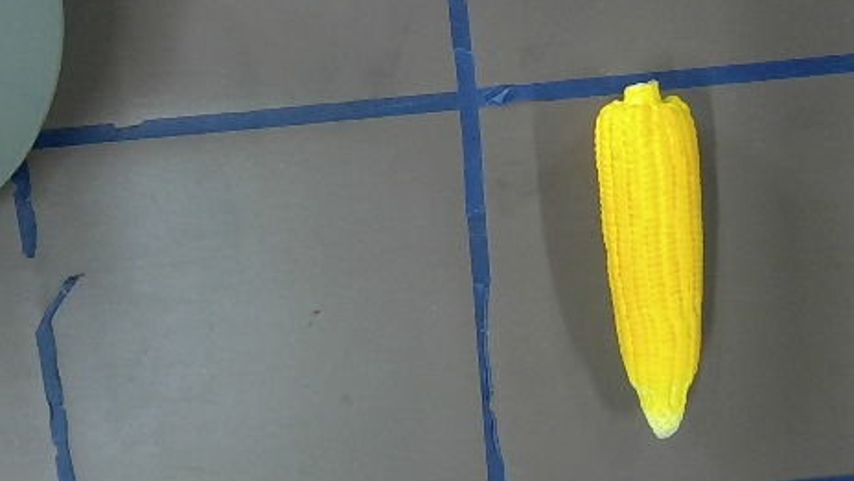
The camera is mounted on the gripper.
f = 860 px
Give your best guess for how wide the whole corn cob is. 1.9 inches
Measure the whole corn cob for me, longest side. 7.4 inches
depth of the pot 14.5 inches
